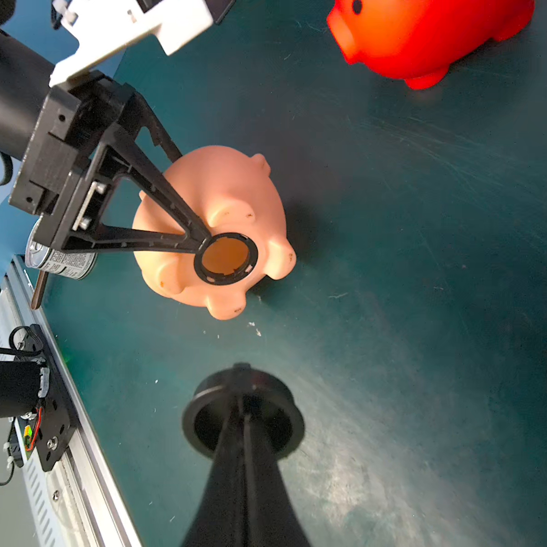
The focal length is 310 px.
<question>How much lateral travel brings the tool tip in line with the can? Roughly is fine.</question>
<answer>left by 23 cm</answer>
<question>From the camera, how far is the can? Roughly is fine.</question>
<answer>42 cm</answer>
